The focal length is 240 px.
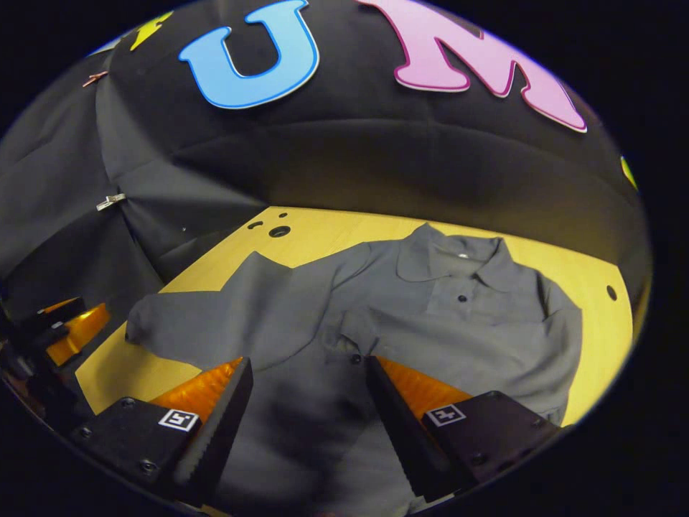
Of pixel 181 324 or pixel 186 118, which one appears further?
pixel 186 118

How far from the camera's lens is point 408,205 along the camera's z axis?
1.583 ft

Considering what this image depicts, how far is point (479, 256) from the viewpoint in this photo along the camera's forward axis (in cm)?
37.7

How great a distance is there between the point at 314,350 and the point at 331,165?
1.276 ft

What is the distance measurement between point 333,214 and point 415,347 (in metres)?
0.42

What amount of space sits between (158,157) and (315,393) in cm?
79.6

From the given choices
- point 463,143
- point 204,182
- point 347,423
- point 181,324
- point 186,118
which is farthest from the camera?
point 204,182

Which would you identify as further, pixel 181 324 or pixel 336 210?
pixel 336 210

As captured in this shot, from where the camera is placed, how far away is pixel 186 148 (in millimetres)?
467

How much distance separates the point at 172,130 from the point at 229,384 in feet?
2.31

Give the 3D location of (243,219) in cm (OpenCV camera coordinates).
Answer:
(-29.9, -13.7, 63.7)

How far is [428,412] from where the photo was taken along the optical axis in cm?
7.1

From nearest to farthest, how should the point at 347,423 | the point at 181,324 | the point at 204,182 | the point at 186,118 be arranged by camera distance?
the point at 347,423, the point at 181,324, the point at 186,118, the point at 204,182

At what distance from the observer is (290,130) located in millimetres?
387

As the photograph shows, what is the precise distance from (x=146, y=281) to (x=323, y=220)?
70.4cm

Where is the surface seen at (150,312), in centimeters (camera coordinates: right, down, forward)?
(-34.1, 11.1, 29.2)

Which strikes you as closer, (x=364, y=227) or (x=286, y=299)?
(x=286, y=299)

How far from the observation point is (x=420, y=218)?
503 mm

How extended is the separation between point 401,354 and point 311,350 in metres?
0.11

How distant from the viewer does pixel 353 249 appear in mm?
422

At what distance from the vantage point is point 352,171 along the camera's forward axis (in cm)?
44.2

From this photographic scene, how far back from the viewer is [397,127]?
331 mm

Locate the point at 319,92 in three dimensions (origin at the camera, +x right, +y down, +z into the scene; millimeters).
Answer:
(-24, -328, 303)
